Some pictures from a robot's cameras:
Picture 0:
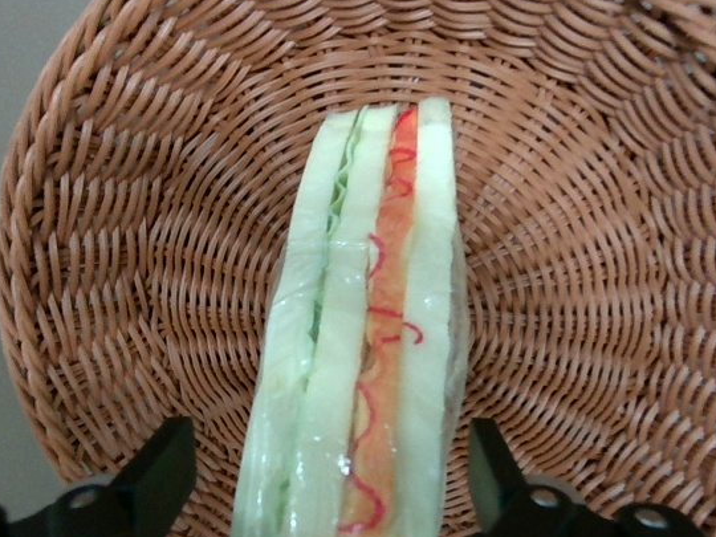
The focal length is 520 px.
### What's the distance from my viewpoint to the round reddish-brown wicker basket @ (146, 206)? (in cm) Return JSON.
{"estimate_cm": 21.5}

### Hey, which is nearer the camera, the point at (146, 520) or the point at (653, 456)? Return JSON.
{"estimate": "point at (146, 520)"}

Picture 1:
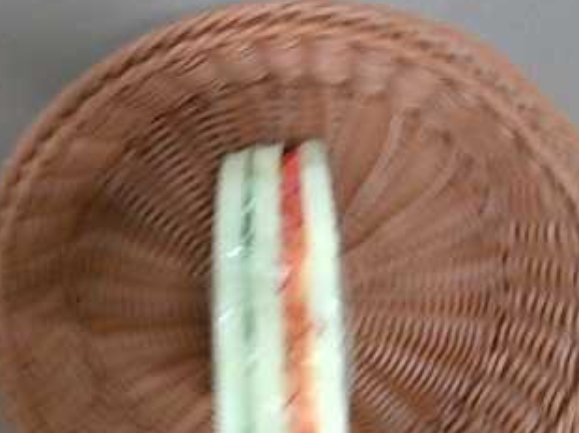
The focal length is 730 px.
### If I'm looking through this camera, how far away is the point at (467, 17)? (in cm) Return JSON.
{"estimate_cm": 34.6}

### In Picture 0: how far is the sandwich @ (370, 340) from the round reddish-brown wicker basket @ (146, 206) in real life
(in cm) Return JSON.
{"estimate_cm": 12.9}

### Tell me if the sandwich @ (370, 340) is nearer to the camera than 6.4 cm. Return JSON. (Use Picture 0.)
{"estimate": false}

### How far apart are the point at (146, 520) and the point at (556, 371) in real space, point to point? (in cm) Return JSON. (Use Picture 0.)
{"estimate_cm": 16.2}

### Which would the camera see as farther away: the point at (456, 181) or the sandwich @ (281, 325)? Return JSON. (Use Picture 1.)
{"estimate": "point at (456, 181)"}

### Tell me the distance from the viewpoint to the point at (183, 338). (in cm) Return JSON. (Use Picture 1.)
{"estimate_cm": 37.4}

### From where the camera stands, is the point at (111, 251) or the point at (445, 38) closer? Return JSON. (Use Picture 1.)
{"estimate": "point at (445, 38)"}

